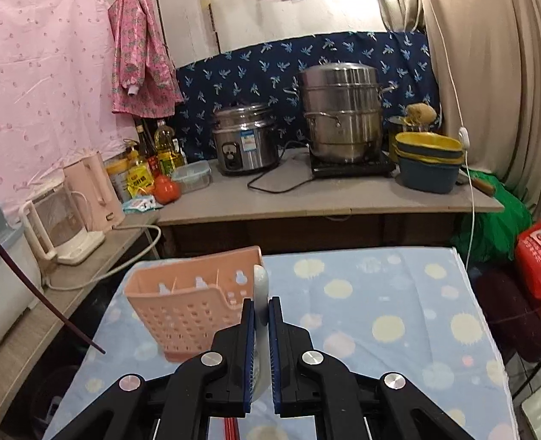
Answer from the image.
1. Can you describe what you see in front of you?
I see a kitchen area with a polka-dot covered table and a peach-coloured container on it, and behind it a counter holding metal pots, bottles and stacked tubs.
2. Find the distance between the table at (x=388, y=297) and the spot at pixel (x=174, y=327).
Measured point to point, the table at (x=388, y=297) and the spot at pixel (x=174, y=327) are 13.5 inches apart.
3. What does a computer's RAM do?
It temporarily stores the data and programs the computer is currently using.
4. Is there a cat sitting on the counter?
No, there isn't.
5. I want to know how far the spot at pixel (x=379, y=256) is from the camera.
The z-distance from the camera to the spot at pixel (x=379, y=256) is 19.9 inches.
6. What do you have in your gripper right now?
A long, whitish object.
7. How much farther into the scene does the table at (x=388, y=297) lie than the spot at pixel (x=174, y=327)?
With the spot at pixel (x=174, y=327) set to zero depth, the table at (x=388, y=297) sits at 3.4 inches.
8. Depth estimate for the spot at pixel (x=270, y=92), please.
From the lens, the spot at pixel (x=270, y=92) is about 42.6 inches away.
